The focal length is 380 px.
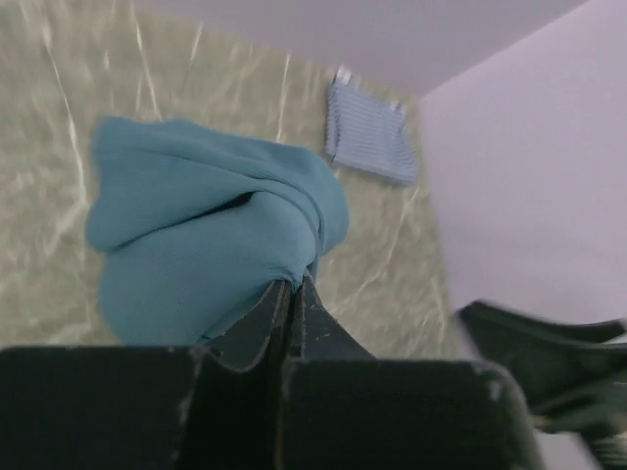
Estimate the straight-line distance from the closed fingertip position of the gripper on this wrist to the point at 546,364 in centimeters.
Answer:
20.5

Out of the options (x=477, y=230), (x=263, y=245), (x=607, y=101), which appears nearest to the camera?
(x=263, y=245)

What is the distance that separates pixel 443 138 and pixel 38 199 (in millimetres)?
715

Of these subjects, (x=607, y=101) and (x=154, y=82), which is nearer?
(x=154, y=82)

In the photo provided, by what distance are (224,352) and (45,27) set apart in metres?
0.504

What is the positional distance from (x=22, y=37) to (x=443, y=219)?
2.382ft

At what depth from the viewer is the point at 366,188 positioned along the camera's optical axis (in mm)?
687

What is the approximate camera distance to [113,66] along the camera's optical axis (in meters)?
0.452

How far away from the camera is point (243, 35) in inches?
22.71

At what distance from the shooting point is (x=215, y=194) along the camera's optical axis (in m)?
0.163

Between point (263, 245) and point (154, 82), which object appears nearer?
point (263, 245)

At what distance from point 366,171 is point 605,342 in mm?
467

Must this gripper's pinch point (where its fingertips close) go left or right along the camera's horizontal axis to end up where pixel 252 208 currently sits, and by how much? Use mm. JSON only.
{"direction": "left", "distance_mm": 19}

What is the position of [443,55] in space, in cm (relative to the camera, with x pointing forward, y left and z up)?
(70.5, -24.3, 33.8)

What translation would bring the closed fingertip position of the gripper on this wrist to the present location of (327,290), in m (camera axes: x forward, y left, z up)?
(0.438, -0.030, -0.063)

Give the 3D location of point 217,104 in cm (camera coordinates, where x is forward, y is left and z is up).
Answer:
(53.0, 13.1, 18.5)

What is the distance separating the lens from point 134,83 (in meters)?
0.464

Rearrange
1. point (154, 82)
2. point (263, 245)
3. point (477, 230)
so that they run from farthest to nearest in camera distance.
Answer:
point (477, 230) > point (154, 82) > point (263, 245)

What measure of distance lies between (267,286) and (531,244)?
2.177 ft

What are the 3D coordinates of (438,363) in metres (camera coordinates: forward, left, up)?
(0.033, -0.011, -0.011)

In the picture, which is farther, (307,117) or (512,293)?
(512,293)

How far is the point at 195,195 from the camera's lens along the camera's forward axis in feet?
0.538

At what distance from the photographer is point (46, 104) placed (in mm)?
402

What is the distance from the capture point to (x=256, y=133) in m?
0.561

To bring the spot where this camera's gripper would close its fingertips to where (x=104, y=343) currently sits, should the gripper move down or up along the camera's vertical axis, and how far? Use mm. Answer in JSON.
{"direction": "down", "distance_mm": 92}

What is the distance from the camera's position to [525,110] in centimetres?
67.7

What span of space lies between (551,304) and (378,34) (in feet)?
1.759
